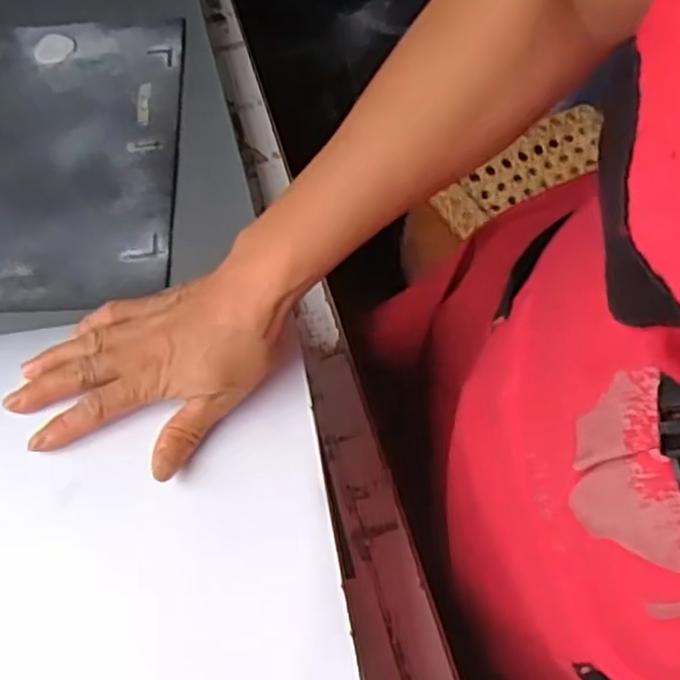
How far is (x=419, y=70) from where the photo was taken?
1.293ft

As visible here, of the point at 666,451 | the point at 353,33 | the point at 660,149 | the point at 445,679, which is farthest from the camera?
the point at 353,33

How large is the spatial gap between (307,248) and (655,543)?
0.731 ft

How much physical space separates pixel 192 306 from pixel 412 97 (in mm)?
162

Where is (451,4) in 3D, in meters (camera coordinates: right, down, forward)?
(0.054, -0.164, 0.387)

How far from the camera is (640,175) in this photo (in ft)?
0.775

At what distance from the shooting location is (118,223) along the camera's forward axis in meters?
0.639

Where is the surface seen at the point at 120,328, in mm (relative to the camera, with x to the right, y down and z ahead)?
(-132, -7, 443)

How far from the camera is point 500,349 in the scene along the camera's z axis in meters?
0.445

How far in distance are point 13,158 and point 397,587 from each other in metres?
0.499

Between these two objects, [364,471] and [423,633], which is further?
[364,471]

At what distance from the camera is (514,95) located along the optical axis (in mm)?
391

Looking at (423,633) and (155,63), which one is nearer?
(423,633)

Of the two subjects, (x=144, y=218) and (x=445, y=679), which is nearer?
(x=445, y=679)

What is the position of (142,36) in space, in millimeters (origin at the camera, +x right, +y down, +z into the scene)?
(-196, -298, 748)

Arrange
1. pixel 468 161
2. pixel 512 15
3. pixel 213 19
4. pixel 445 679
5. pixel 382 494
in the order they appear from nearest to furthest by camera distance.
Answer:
pixel 512 15 < pixel 468 161 < pixel 445 679 < pixel 382 494 < pixel 213 19

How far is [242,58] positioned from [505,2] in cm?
48.0

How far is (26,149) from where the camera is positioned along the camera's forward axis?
0.676 metres

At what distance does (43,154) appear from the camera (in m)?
0.675

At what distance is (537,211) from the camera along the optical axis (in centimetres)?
57.3

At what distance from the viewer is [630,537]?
306mm

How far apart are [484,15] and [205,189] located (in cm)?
36.3

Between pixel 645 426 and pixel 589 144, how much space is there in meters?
0.283
